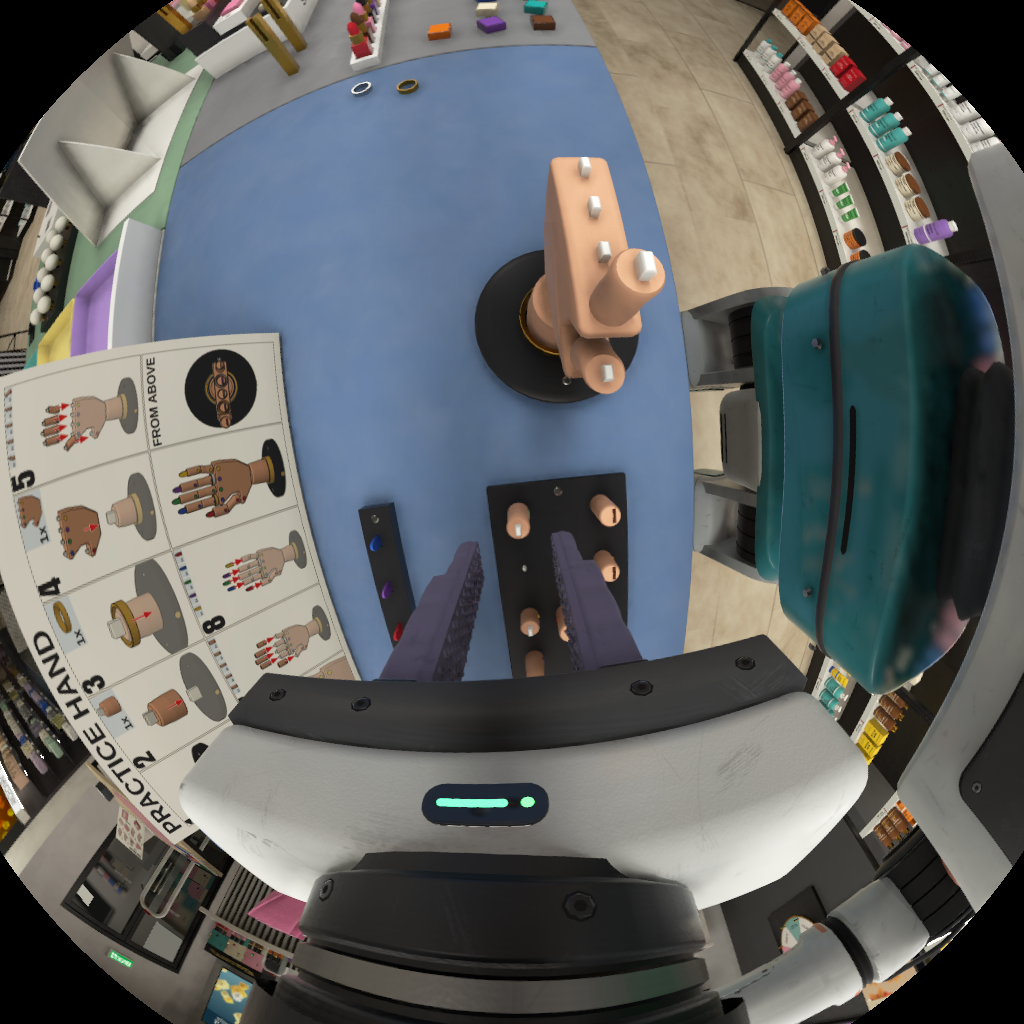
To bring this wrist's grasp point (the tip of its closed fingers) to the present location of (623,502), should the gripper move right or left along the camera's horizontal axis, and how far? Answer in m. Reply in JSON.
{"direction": "right", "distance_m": 0.093}

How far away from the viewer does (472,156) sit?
0.775ft

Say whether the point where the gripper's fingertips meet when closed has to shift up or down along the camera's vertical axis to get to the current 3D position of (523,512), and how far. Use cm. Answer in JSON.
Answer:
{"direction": "up", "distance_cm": 2.5}

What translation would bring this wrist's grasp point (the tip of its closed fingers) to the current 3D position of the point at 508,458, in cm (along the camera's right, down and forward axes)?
(-0.6, -7.0, 10.4)

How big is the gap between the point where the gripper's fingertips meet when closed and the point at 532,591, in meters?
0.135

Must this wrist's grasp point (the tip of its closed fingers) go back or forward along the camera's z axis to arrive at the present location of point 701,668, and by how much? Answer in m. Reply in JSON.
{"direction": "back", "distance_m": 0.141}

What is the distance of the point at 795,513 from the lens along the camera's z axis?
0.196 m

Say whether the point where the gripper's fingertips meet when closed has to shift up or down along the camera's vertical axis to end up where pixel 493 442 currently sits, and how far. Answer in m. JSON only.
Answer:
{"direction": "up", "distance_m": 0.084}

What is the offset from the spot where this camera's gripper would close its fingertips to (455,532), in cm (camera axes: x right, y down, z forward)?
(-5.3, -0.7, 12.1)

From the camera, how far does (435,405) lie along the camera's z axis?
0.985 ft

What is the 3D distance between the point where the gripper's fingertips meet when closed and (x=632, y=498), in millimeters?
156

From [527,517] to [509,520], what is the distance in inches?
0.71

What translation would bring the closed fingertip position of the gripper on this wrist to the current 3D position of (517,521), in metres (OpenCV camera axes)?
(0.001, -0.018, 0.061)

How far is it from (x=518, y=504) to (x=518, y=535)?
48mm

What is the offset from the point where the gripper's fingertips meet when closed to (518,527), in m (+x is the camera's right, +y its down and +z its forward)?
(0.002, -0.014, 0.054)

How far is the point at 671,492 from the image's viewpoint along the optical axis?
31.5 cm

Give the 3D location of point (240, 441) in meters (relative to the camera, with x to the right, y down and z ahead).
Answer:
(-0.237, -0.061, 0.258)

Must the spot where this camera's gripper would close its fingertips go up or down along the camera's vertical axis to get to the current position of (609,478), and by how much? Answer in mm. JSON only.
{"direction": "up", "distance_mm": 53}

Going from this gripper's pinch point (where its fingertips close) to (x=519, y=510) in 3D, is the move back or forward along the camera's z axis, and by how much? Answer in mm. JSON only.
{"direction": "forward", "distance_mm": 81}
